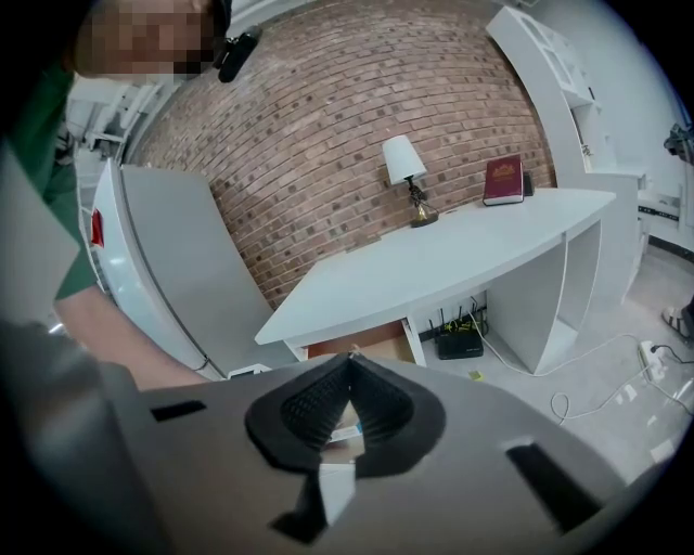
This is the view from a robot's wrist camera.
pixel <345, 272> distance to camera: 52.3 centimeters
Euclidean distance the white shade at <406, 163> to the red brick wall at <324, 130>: 44.5 centimeters
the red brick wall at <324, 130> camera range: 65.0 centimeters
